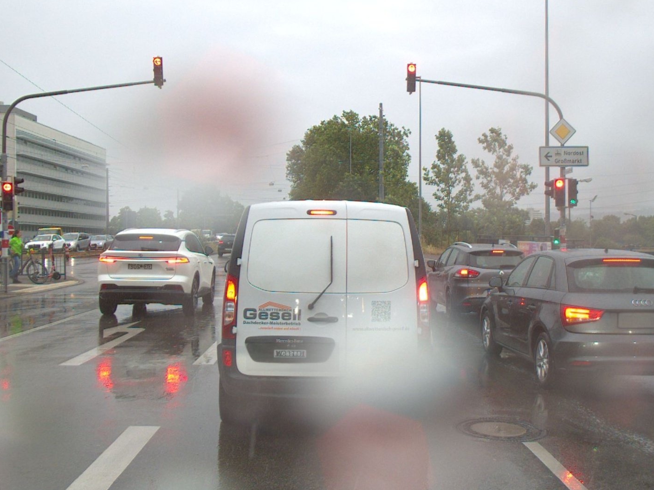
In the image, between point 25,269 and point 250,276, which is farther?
point 25,269

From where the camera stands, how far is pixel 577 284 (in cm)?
742

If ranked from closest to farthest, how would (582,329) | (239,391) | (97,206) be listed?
(239,391), (582,329), (97,206)

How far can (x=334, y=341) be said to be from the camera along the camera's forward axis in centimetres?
571

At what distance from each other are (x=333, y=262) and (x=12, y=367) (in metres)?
19.8

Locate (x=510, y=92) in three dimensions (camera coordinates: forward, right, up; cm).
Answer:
(2305, 570, 451)

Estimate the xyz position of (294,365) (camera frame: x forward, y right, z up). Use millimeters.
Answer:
(5721, -245, -872)

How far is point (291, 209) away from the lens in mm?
5810

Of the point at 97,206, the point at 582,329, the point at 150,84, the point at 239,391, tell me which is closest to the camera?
the point at 239,391

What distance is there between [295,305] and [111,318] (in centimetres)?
921

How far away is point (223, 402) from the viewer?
18.6 feet

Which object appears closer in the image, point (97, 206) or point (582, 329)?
point (582, 329)

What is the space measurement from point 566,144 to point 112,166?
47.8ft

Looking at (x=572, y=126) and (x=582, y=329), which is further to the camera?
(x=572, y=126)

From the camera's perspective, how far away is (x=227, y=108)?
18.8 feet

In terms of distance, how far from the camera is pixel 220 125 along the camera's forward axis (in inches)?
228

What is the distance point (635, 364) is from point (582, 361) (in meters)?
0.49

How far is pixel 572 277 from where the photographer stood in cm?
742

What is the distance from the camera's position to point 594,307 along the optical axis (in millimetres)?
7312

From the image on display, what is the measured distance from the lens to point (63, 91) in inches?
893

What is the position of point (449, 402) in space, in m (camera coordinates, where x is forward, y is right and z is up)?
(5.66, 0.92, -1.14)

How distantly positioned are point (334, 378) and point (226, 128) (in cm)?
200

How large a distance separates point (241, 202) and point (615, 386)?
14.0 feet
